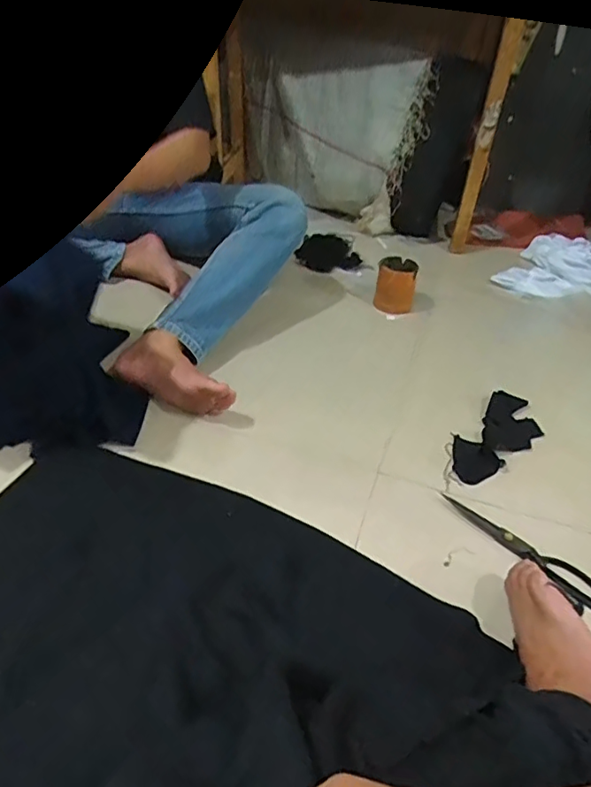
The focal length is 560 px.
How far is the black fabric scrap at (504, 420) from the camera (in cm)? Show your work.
Endpoints: (502, 390), (502, 452)
Physical size ≈ 10.1 cm
Size in pixels = 452 - 390 = 62 px
Distance from the camera = focal length · physical size / size in pixels = 560 · 10.1 / 62 = 91.2 cm
